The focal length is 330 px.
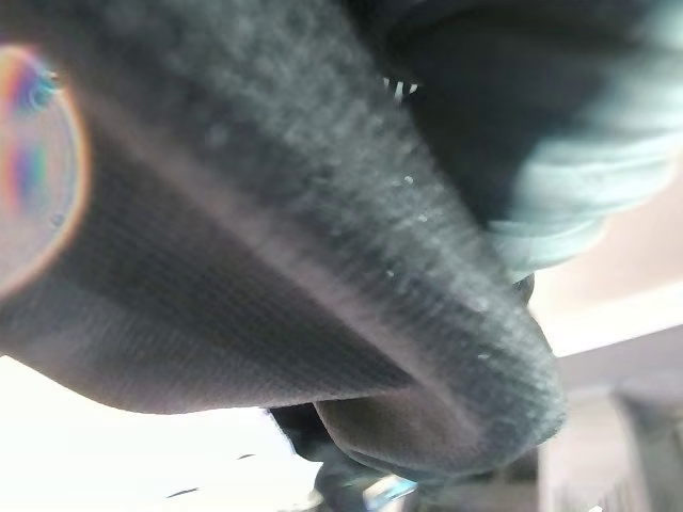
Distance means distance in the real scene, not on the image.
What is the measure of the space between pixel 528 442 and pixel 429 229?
0.048 m

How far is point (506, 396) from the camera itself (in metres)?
0.064

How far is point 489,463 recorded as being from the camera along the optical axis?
7.0cm

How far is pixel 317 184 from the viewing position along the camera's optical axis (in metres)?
0.048

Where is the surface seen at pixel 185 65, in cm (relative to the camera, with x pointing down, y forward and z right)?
(-2.5, 4.1, -2.0)

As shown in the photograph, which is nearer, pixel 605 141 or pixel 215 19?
pixel 215 19

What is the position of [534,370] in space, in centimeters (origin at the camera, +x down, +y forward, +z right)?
(1.8, 6.4, 3.5)

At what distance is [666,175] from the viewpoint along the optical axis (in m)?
0.069

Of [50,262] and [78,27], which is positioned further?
[50,262]

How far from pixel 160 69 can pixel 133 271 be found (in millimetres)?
35

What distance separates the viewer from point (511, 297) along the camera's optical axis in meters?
0.066

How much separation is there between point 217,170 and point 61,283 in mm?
43

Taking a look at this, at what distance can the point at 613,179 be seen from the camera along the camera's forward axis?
2.63 inches

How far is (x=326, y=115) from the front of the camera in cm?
4.9

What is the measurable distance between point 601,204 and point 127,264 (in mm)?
93

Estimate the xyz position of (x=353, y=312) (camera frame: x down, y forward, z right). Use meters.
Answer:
(0.006, 0.055, 0.001)

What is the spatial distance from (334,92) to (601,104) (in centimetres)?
4.5

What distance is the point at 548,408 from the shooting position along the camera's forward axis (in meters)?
0.066

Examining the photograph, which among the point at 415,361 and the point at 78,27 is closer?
the point at 78,27

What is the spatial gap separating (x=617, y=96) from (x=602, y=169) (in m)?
0.014

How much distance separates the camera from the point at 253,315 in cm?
6.1
